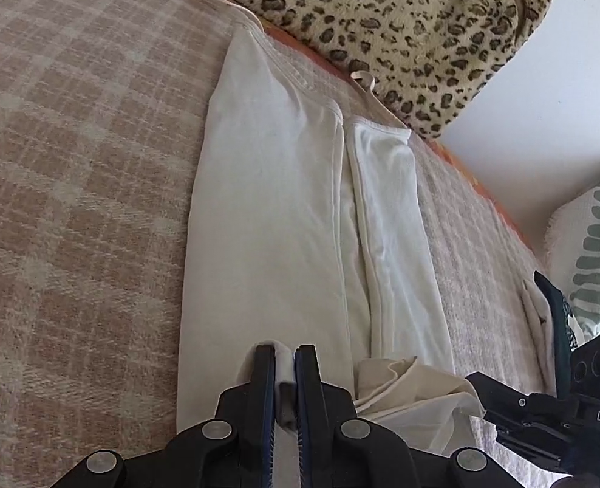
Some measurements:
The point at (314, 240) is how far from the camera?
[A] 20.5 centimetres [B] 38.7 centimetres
A
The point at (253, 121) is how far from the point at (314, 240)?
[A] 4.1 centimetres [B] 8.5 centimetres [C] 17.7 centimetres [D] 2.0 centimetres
B
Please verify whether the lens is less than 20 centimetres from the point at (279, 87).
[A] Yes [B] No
B
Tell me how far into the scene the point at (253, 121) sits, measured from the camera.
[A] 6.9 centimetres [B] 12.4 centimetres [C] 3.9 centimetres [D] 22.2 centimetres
D
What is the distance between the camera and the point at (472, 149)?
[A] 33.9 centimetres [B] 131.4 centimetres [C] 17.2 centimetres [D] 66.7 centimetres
D
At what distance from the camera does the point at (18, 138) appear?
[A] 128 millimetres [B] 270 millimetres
A
